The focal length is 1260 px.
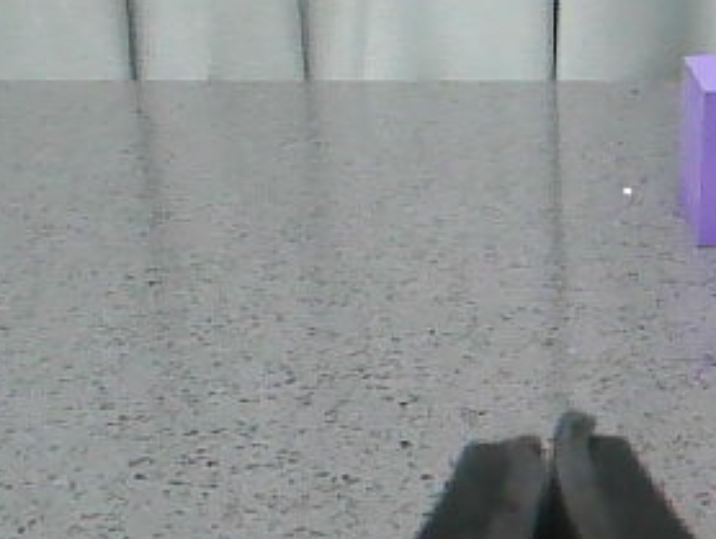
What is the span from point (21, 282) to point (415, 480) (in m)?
0.197

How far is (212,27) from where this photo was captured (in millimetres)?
725

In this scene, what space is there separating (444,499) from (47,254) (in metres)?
0.396

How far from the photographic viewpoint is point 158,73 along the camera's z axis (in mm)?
749

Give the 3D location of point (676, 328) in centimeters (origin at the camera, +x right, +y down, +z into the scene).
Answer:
(9.9, 1.9, 38.7)

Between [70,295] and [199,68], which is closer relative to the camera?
[70,295]

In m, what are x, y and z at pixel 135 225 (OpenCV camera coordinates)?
(-0.085, -0.017, 0.510)

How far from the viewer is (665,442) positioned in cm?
32.4

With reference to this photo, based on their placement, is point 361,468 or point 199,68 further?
point 199,68

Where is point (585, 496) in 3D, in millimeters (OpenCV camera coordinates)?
(19, 19, 105)

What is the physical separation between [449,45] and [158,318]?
0.348 metres

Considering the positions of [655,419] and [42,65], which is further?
[42,65]

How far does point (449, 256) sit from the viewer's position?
458 millimetres

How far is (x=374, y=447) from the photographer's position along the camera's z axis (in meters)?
0.332

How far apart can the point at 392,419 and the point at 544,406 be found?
0.137ft

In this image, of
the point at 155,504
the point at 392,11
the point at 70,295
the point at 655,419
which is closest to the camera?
the point at 155,504

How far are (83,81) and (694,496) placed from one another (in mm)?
532

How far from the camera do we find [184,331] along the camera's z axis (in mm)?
411

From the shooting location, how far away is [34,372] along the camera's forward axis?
15.33 inches

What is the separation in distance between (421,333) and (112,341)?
9.5 centimetres

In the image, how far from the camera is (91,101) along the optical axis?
0.705m

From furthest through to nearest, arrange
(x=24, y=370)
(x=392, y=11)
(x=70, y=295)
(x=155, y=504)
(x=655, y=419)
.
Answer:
(x=392, y=11)
(x=70, y=295)
(x=24, y=370)
(x=655, y=419)
(x=155, y=504)

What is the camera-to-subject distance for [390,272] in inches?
17.63
